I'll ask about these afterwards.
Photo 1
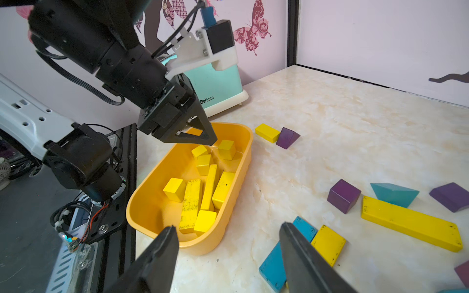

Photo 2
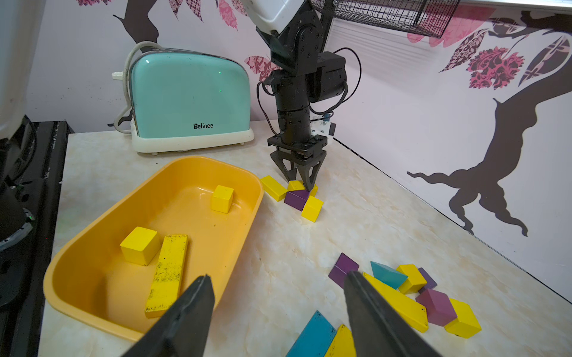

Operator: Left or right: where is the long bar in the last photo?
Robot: right
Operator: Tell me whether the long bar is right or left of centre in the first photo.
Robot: right
